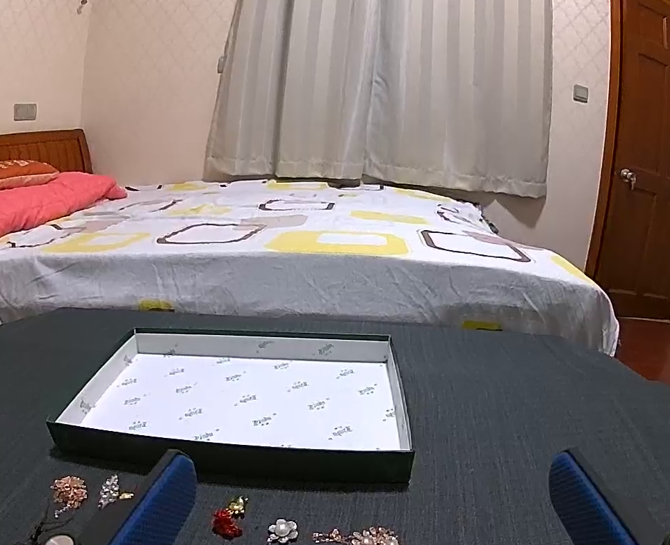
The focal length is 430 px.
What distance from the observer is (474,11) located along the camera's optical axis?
171.1 centimetres

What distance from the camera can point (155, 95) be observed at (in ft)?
6.666

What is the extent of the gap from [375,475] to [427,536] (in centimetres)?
6.6

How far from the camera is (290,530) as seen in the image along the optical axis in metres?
0.253

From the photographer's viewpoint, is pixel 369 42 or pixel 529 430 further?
pixel 369 42

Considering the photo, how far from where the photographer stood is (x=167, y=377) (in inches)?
17.75

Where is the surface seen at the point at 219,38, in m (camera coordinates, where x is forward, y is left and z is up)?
(1.932, 0.609, 1.227)

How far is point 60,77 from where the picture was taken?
6.002ft

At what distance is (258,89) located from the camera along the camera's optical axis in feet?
6.327

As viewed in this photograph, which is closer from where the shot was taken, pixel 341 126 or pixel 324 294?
pixel 324 294

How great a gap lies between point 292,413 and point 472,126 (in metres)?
1.815

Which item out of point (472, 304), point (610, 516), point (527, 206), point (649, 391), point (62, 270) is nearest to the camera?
point (610, 516)

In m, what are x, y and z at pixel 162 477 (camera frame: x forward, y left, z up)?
(0.089, 0.043, -0.048)

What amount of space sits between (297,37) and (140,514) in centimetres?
209.5

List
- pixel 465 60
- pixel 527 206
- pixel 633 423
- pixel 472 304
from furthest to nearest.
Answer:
pixel 527 206
pixel 465 60
pixel 472 304
pixel 633 423

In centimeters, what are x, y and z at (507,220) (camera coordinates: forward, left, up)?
(202.9, -85.5, 28.0)

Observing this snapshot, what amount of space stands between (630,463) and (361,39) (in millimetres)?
1952

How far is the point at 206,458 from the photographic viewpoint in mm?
302

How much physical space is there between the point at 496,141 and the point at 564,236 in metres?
0.636

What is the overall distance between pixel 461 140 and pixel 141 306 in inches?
64.52

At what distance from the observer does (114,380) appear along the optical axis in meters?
0.437

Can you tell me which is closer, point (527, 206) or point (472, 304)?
point (472, 304)

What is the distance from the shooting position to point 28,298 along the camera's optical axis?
75.3 centimetres
